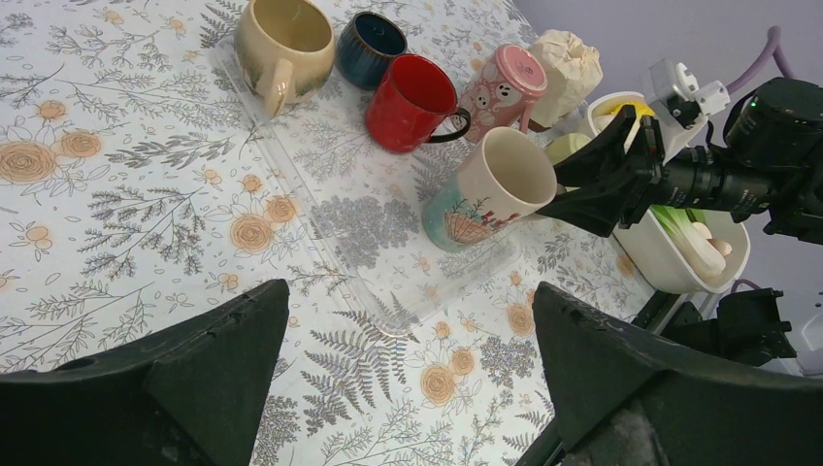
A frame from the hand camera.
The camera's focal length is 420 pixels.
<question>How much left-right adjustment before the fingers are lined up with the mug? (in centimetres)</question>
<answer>8 right</answer>
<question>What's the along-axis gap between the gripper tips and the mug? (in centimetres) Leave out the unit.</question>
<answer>20</answer>
